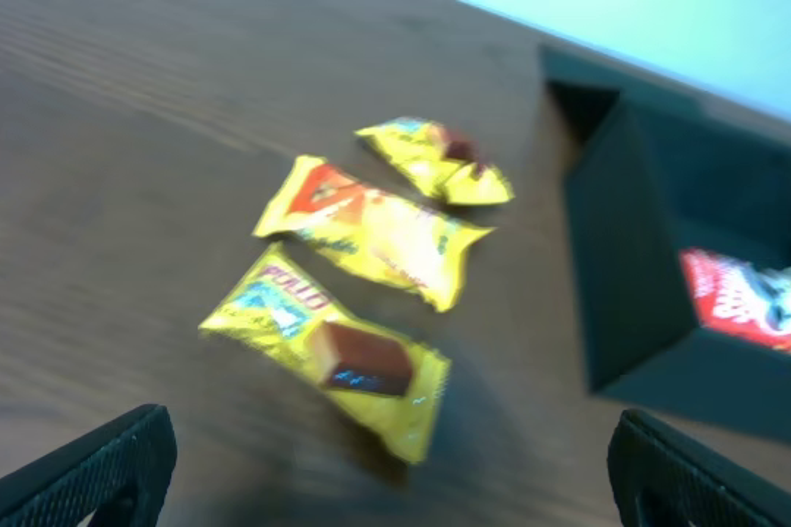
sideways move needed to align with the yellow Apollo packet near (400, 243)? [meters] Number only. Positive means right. 0.007
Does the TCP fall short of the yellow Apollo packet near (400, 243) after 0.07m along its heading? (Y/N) Y.
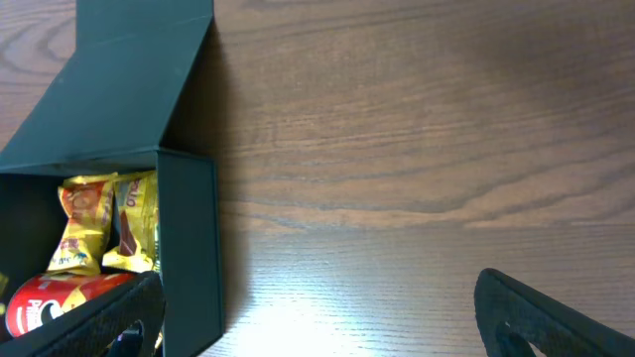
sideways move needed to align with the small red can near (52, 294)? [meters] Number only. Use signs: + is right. -0.248
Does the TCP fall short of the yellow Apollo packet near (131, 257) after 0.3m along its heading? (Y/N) N.
